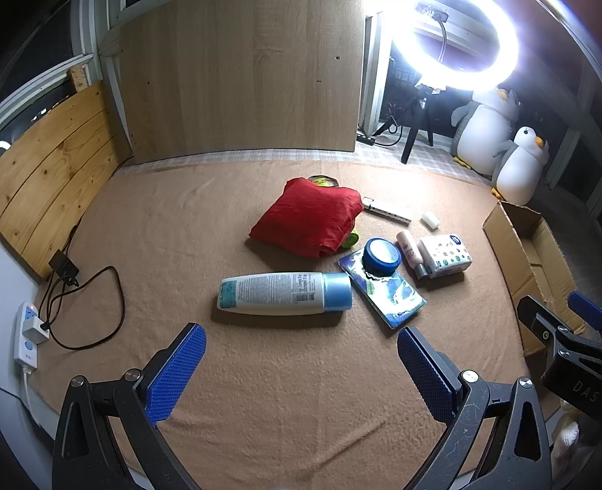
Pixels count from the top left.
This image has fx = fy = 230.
**Taking 160mm as the threshold, is pixel column 413, row 277 beyond it from the camera? Return a boolean.**
true

**Taking 700mm as the threshold, is pixel column 266, row 187 beyond it from the camera? Return a boolean.**
false

**Taking 900mm as the threshold, is pixel column 405, row 151 beyond it from the camera? Return a boolean.**
false

**Taking 200mm as the threshold, is pixel column 397, row 201 beyond it from the camera? Return a boolean.**
true

**Taking 200mm as the threshold, is pixel column 372, row 305 beyond it from the camera? Return a boolean.**
true

**Taking 200mm as the threshold, is pixel column 198, row 170 beyond it from the camera? Return a boolean.**
true

**What's the range from the camera to pixel column 280, row 372?**
~210mm

